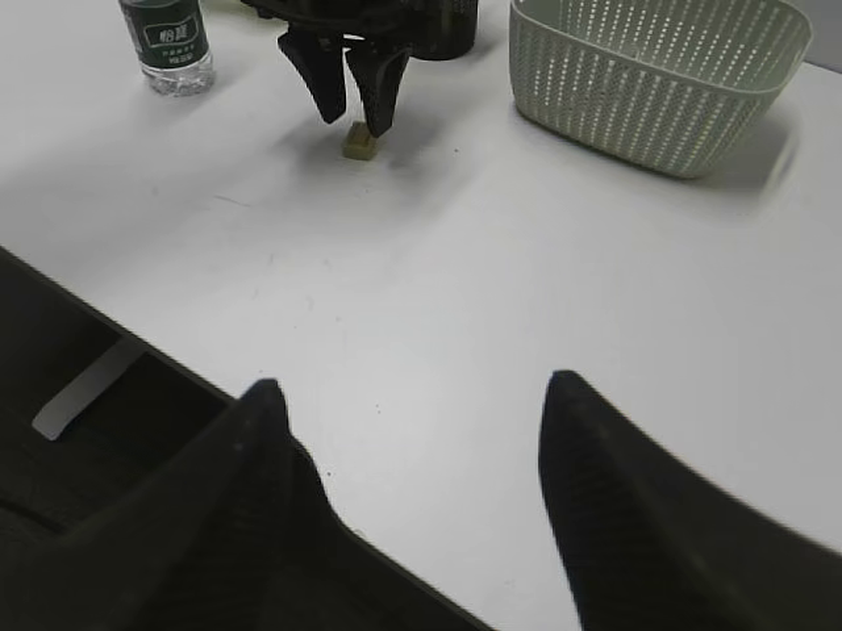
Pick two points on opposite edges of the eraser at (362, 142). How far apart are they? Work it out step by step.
Actual span ≈ 2.8 cm
Endpoints: (345, 136), (378, 148)
Span in pixels = √((378 - 345)² + (148 - 136)²) = 35 px
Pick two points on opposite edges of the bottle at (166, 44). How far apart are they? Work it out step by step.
Actual span ≈ 5.6 cm
Endpoints: (136, 51), (205, 36)
Span in pixels = √((205 - 136)² + (51 - 36)²) = 71 px
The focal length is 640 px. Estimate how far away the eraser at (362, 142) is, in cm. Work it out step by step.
Distance = focal length · actual span / span in pixels = 640 · 2.8 / 35 = 51.2 cm
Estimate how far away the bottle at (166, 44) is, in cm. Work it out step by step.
Distance = focal length · actual span / span in pixels = 640 · 5.6 / 71 = 50.5 cm
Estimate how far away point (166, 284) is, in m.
0.429
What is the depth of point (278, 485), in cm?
11.1
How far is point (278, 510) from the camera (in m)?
0.111
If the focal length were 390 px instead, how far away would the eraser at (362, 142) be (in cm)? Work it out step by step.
Distance = focal length · actual span / span in pixels = 390 · 2.8 / 35 = 31.2 cm
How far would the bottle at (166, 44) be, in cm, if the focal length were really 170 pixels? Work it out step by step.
Distance = focal length · actual span / span in pixels = 170 · 5.6 / 71 = 13.4 cm
